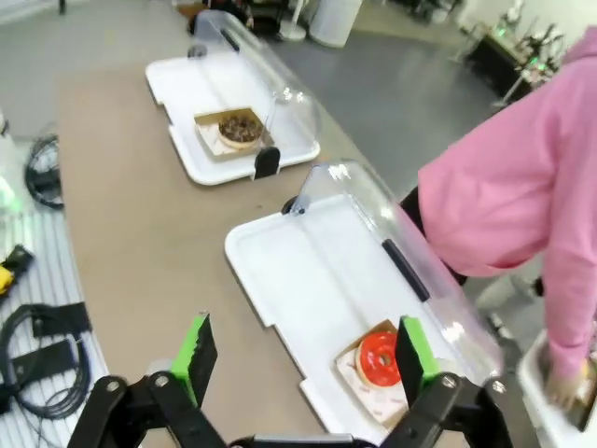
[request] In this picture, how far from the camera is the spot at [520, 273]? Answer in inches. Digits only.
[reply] 86
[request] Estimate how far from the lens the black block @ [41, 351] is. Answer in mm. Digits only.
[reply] 489
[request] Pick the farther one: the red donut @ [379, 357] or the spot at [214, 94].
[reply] spot at [214, 94]
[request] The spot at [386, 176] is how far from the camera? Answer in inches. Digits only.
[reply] 87
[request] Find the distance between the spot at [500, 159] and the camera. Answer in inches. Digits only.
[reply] 20
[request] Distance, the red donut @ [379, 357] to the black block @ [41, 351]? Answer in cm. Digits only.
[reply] 63
